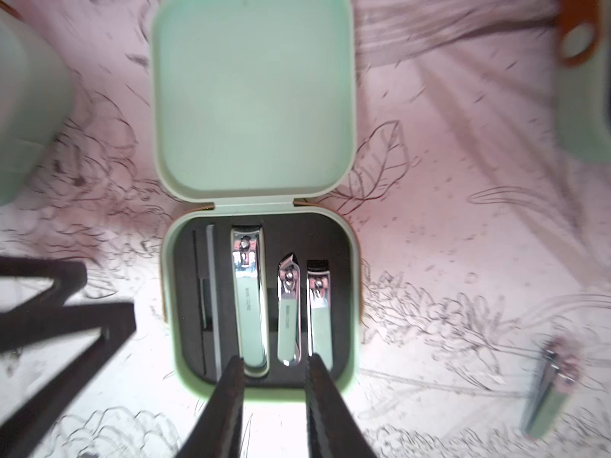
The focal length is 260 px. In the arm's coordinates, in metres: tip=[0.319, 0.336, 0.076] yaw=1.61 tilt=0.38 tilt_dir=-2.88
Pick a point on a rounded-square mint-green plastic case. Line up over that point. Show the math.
Rounded-square mint-green plastic case: at (253, 62)
Where the gripper would land: (284, 310)
Offset right in the image ≈ -0.019 m
Offset up in the image ≈ 0.130 m
Image right, in the arm's axes = (cos(yaw), sin(yaw)) = (cos(1.61), sin(1.61)) = (-0.039, 0.999)
Image up, in the arm's axes = (-sin(yaw), cos(yaw)) = (-0.999, -0.039)
Move = offset right · image right + offset up · image up = -0.019 · (-0.039, 0.999) + 0.130 · (-0.999, -0.039) = (-0.129, -0.024) m
Target = tip + move = (0.319, 0.336) + (-0.129, -0.024) = (0.190, 0.312) m
Distance to move = √((-0.129)² + (-0.024)²) = 0.131 m
Already lined up (within 0.02 m)? 0.131 ≥ 0.02, so no
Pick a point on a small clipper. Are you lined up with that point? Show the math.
Small clipper: at (251, 304)
Where the gripper would land: (284, 310)
Offset right in the image ≈ -0.020 m
Offset up in the image ≈ 0.003 m
Image right, in the arm's axes = (cos(yaw), sin(yaw)) = (cos(1.61), sin(1.61)) = (-0.039, 0.999)
Image up, in the arm's axes = (-sin(yaw), cos(yaw)) = (-0.999, -0.039)
Move = offset right · image right + offset up · image up = -0.020 · (-0.039, 0.999) + 0.003 · (-0.999, -0.039) = (-0.002, -0.020) m
Target = tip + move = (0.319, 0.336) + (-0.002, -0.020) = (0.317, 0.316) m
Distance to move = √((-0.002)² + (-0.020)²) = 0.02010 m
Lined up (within 0.02 m)? 0.02010 ≥ 0.02, so no
